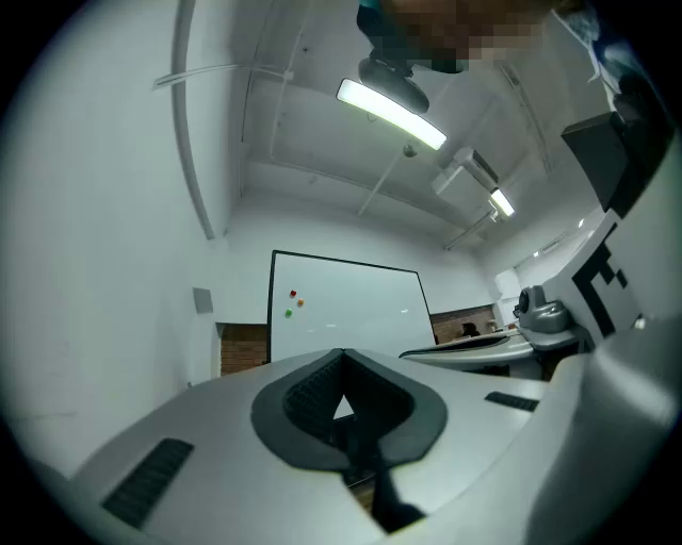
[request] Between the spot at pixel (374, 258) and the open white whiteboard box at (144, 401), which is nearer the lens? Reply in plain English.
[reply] No open white whiteboard box in view, so I can't say.
[request] Can you tell how far the spot at pixel (288, 158) is from the camera? Measure in metres. Reply in plain English.
[reply] Somewhere near 1.70 metres.
[request] Any coloured magnets in view? Write 1 for yes and 0 for no.
[reply] 1
[request] Tell me the distance from the camera to the spot at pixel (387, 385). Measure in metres. Reply in plain English.
[reply] Close to 0.06 metres.
